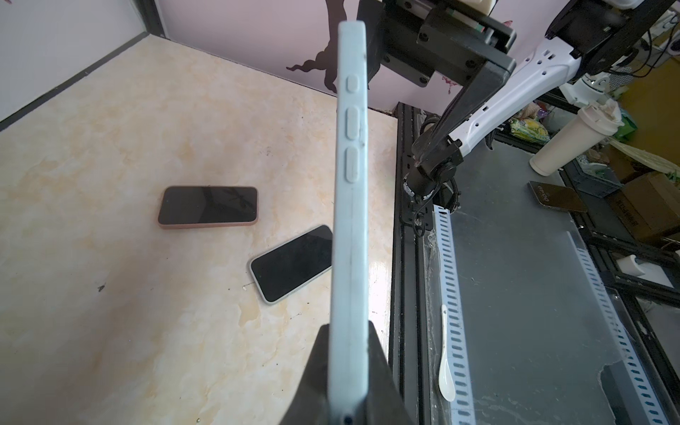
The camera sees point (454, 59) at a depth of 0.180 metres.
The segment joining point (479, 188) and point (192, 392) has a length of 0.667 metres.
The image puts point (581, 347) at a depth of 0.437 metres.
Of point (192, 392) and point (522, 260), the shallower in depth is point (192, 392).
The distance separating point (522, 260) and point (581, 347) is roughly 0.162 metres.
